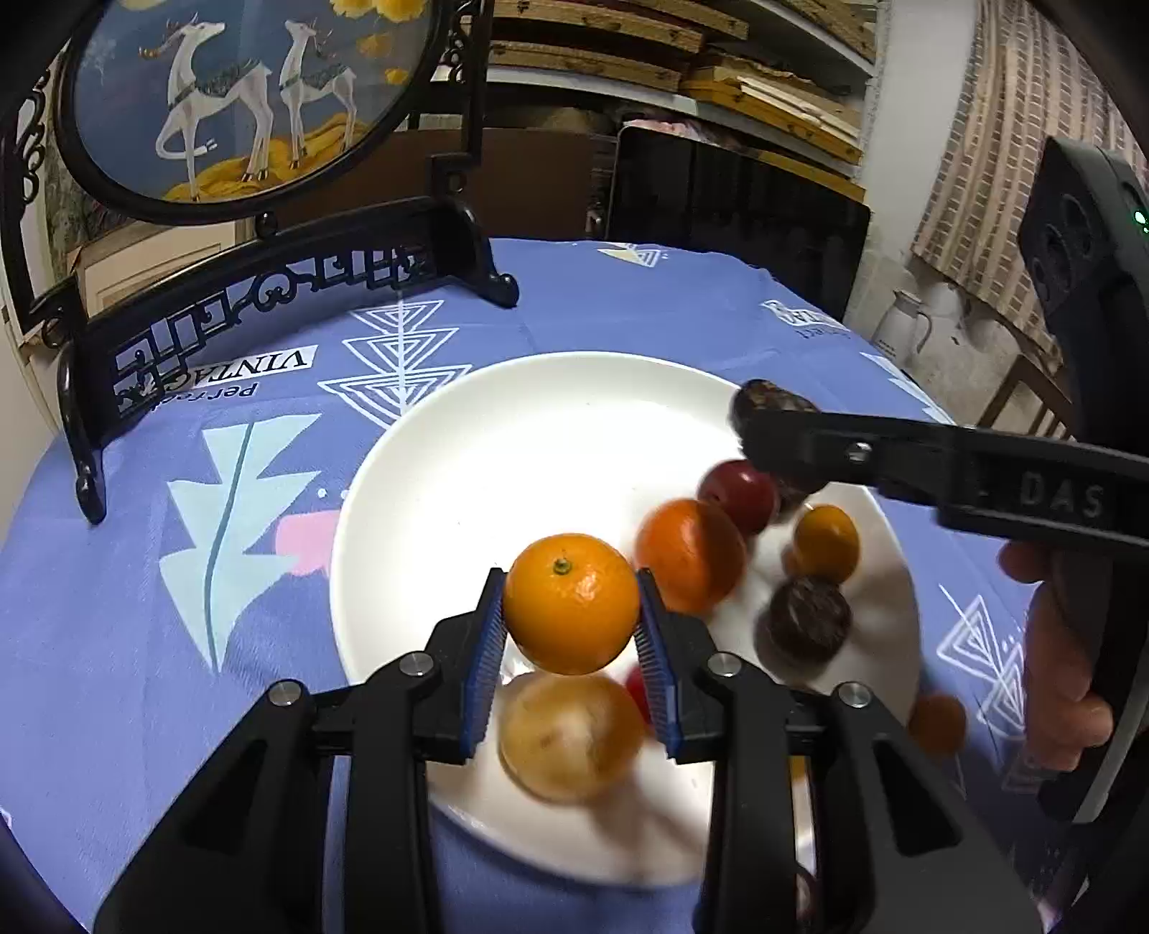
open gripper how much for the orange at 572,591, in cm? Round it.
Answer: About 3 centimetres
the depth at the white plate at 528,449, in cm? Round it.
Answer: About 22 centimetres
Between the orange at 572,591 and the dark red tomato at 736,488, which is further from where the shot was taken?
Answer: The dark red tomato
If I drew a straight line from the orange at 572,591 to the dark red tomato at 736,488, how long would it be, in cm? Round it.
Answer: About 11 centimetres
